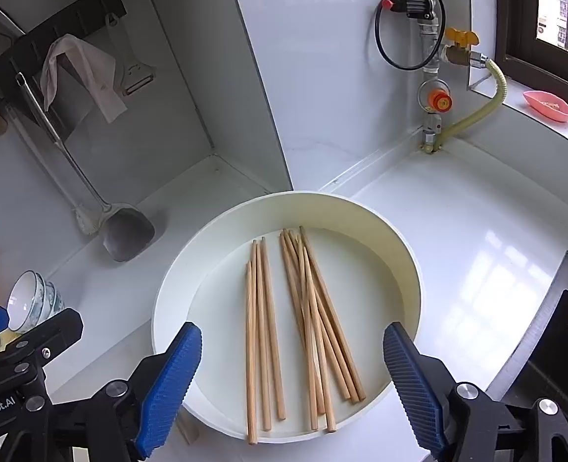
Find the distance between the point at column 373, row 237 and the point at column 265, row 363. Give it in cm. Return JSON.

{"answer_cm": 19.0}

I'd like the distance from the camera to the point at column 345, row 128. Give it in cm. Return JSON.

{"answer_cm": 40.1}

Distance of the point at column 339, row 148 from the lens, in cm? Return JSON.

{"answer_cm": 41.7}

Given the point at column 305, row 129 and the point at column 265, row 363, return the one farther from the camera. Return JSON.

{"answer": "point at column 305, row 129"}

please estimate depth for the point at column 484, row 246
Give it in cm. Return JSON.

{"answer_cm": 35.2}

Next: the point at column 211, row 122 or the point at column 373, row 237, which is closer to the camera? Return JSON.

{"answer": "point at column 373, row 237"}

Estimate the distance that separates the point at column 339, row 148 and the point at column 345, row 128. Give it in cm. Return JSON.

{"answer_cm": 3.1}

